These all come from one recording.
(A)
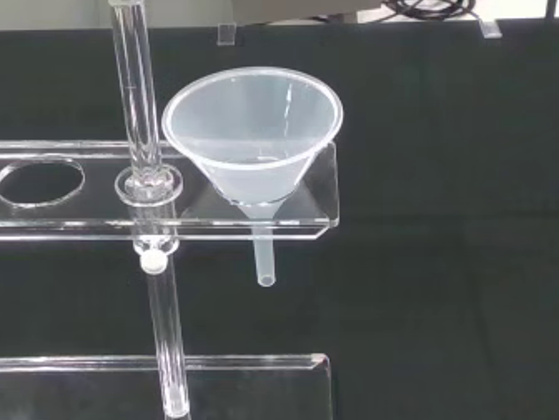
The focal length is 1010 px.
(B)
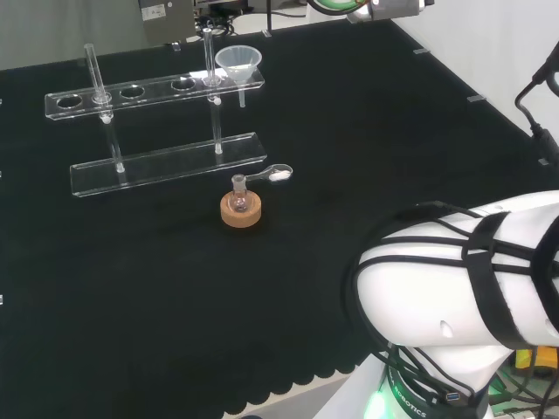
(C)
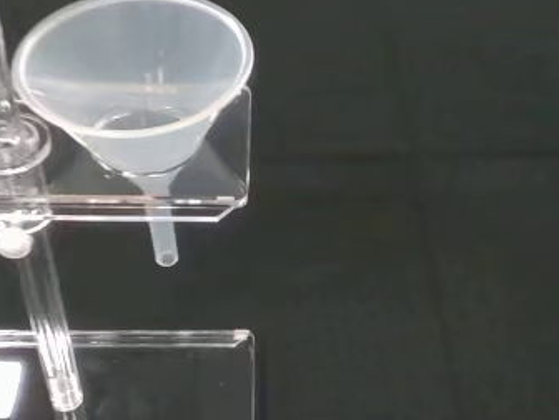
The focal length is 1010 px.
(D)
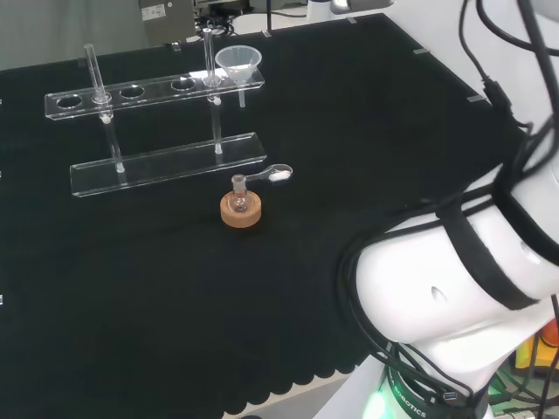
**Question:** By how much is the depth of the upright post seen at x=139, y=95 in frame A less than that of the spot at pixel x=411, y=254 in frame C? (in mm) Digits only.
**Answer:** 129

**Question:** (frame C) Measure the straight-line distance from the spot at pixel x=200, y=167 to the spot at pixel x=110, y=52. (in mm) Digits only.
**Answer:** 60

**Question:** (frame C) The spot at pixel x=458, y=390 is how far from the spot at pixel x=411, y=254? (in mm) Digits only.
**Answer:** 105

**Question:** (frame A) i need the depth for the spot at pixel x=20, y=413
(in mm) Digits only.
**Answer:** 647

